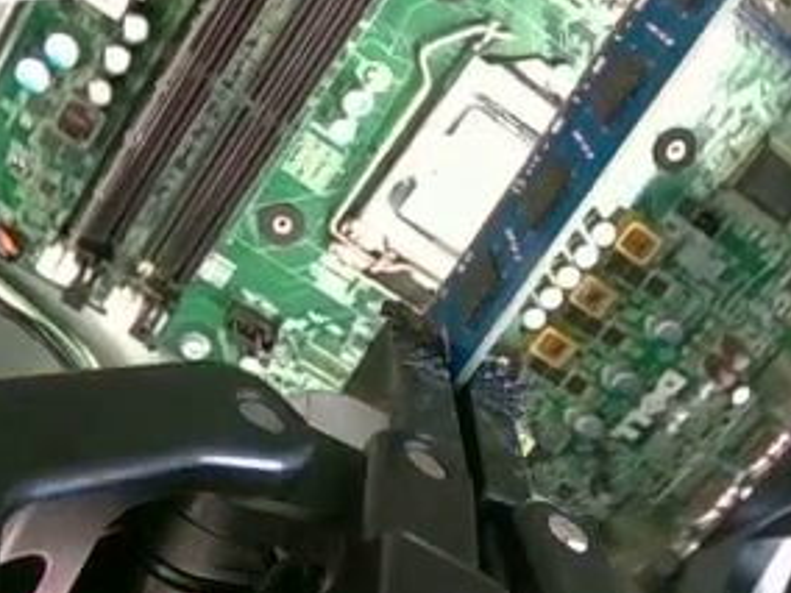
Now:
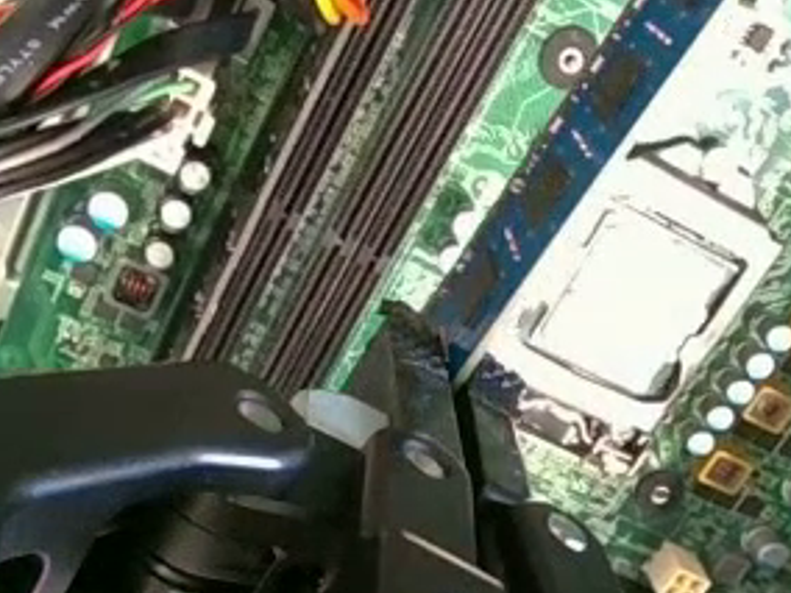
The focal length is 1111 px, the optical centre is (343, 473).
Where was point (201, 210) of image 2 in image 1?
[139, 61]
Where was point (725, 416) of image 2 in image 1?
[555, 297]
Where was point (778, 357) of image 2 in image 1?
[601, 251]
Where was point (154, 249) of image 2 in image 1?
[96, 87]
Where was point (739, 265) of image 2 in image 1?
hidden
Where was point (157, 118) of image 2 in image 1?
out of view
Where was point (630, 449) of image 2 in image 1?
hidden
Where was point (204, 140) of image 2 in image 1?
out of view
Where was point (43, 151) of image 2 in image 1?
out of view
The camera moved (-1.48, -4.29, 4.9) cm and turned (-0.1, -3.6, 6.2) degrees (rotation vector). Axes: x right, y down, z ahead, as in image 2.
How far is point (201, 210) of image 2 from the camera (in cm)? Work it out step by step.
Same point in image 1: (139, 61)
Lens distortion: small
With the camera's turn undone = (139, 61) rotated by (0.1, 3.6, -6.2) degrees = (167, 84)
Parallax in y = 84 − 210 = -126 px
Pixels from centre = 84 − 473 = -389 px
Depth = (focal length × move down − pixels from centre × move ahead) ÷ parallax = (1111 × (-4.29) − (-389) × 4.9) ÷ (-126) = (-4766.19 − (-1906.1)) ÷ (-126) = -2860.09 ÷ (-126) = 22.7 cm
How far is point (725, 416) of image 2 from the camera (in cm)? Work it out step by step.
Same point in image 1: (555, 297)
Lens distortion: small
With the camera's turn undone = (555, 297) rotated by (0.1, 3.6, -6.2) degrees = (607, 267)
Parallax in y = 267 − 416 = -149 px
Pixels from centre = 267 − 473 = -206 px
Depth = (focal length × move down − pixels from centre × move ahead) ÷ parallax = (1111 × (-4.29) − (-206) × 4.9) ÷ (-149) = (-4766.19 − (-1009.4)) ÷ (-149) = -3756.79 ÷ (-149) = 25.2 cm
